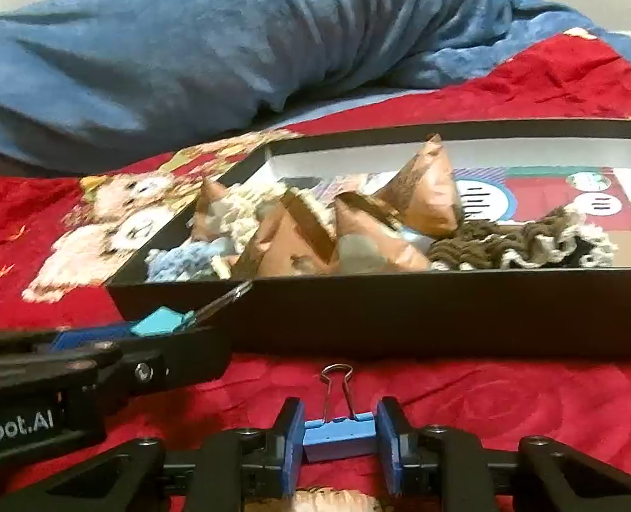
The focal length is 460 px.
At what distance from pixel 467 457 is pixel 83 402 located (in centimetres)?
9.5

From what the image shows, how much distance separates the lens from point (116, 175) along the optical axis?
21.69 inches

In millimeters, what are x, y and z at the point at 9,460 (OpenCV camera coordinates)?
(-76, 47, 87)

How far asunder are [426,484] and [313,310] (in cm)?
11.2

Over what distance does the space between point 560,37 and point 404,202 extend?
0.610 m

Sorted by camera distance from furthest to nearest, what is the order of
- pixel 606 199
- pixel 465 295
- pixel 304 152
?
1. pixel 304 152
2. pixel 606 199
3. pixel 465 295

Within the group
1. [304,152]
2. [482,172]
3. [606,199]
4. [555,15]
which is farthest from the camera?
[555,15]

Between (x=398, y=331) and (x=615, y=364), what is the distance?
92 millimetres

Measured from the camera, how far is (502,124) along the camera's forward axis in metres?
0.341

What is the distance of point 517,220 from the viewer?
0.268 m

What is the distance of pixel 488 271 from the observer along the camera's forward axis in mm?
161

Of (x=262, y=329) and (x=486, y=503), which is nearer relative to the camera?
(x=486, y=503)

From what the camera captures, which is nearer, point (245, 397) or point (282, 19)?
point (245, 397)

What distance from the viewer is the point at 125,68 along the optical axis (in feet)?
1.863

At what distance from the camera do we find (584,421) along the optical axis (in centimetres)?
13.4

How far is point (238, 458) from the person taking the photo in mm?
81

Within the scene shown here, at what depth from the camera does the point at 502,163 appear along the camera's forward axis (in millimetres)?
338

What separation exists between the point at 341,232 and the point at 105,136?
0.515 metres

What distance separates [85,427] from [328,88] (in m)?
0.752

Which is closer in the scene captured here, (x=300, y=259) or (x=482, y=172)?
(x=300, y=259)

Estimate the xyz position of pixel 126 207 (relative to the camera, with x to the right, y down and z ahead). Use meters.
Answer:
(-0.198, -0.054, 0.460)

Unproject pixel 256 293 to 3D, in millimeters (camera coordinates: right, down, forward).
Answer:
(-25, 16, 197)

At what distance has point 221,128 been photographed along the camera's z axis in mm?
691
